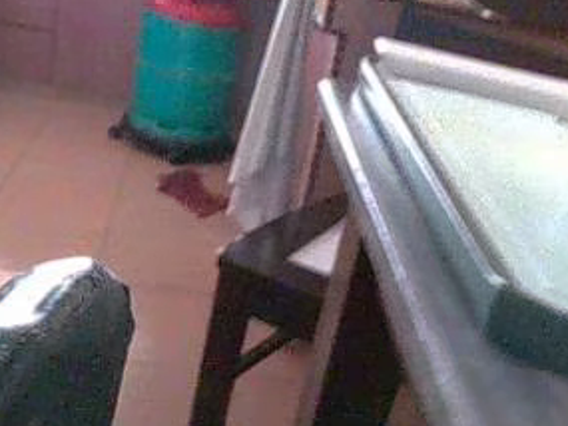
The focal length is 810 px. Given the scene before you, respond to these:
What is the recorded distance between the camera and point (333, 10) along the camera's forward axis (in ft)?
4.24

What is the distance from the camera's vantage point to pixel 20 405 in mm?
70

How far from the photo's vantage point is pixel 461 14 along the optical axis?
3.808ft

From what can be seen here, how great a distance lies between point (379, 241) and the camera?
0.33 m

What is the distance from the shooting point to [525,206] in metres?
0.34

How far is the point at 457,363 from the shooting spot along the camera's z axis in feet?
0.79

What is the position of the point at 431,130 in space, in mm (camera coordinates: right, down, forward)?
(74, -41, 403)

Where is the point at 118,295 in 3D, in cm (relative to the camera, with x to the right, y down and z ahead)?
(-2.0, 1.0, 10.0)

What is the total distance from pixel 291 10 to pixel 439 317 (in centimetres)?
127.1

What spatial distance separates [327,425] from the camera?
2.072 ft

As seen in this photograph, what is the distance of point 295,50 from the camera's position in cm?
148.8

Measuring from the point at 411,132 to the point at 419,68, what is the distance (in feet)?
0.12

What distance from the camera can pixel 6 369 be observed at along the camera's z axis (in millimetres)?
71

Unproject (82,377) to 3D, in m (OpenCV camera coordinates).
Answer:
(-0.021, 0.017, 0.086)

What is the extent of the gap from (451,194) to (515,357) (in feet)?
0.34
